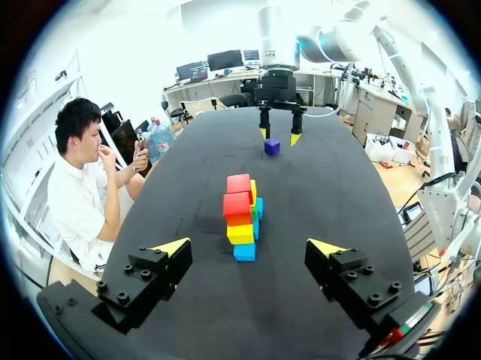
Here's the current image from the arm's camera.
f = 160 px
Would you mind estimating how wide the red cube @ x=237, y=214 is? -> approximately 3.1 cm
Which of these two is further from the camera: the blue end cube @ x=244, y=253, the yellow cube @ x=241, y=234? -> the blue end cube
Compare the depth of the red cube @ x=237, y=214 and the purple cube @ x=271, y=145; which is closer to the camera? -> the red cube
